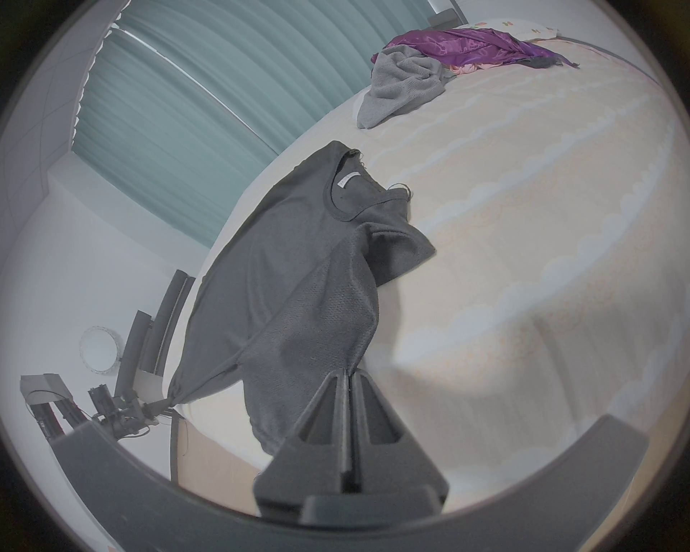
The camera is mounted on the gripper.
Query: Looking at this photo, is the spot at x=440, y=201 or the spot at x=402, y=336 farther from where the picture was taken?
Result: the spot at x=440, y=201
Query: Depth reading at the spot at x=343, y=202?
Result: 21.3 centimetres
Query: Give me the range from the camera to the spot at x=365, y=329.
Result: 10.5 centimetres
Query: Tell me which of the spot at x=297, y=171 and the spot at x=343, y=285 sits nearer to the lens.
Result: the spot at x=343, y=285
Query: What's the distance from my viewpoint to the spot at x=249, y=132?
Result: 117.3 centimetres
Query: Estimate the distance that separates the spot at x=402, y=336 and the spot at x=343, y=202.
Result: 16.7 centimetres
Query: Please compute the straight-line distance between the spot at x=343, y=285 and the spot at x=440, y=201.
Result: 10.1 centimetres
